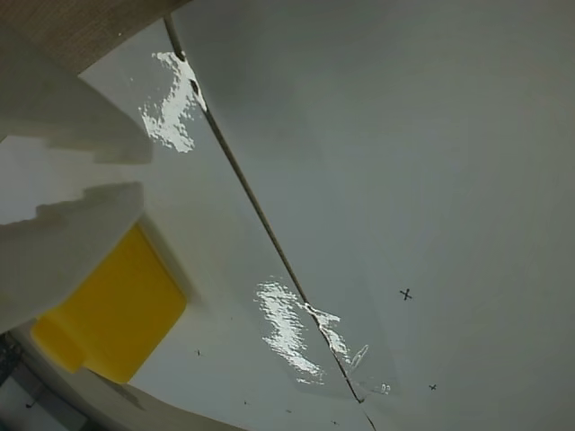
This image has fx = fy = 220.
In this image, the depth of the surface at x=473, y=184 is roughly 9.6 cm.
